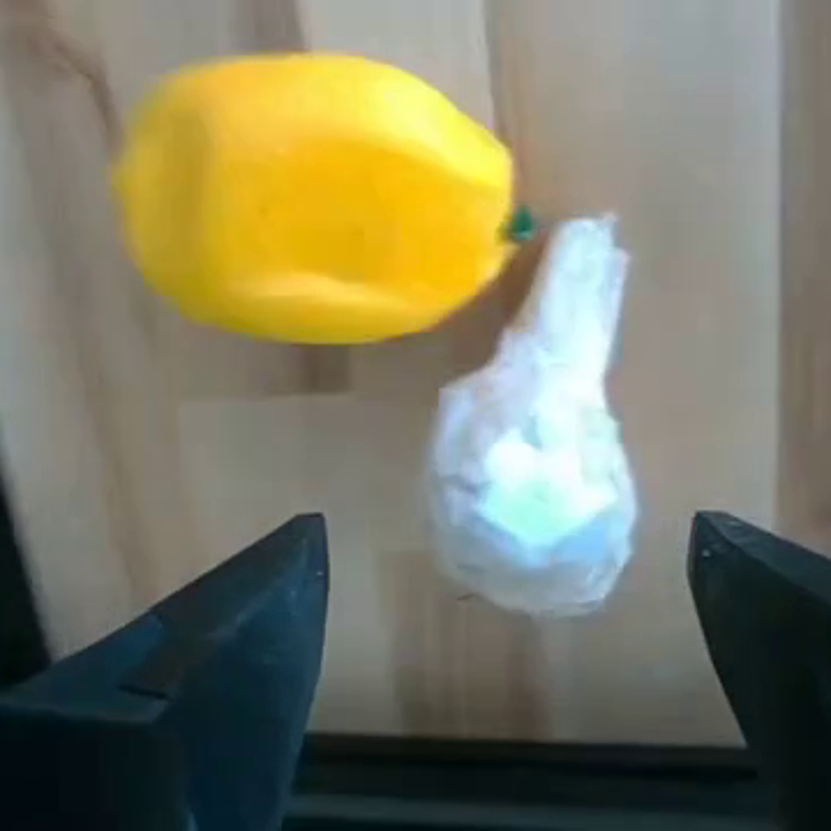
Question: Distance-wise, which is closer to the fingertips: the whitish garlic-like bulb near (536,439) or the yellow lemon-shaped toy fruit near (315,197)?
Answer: the whitish garlic-like bulb

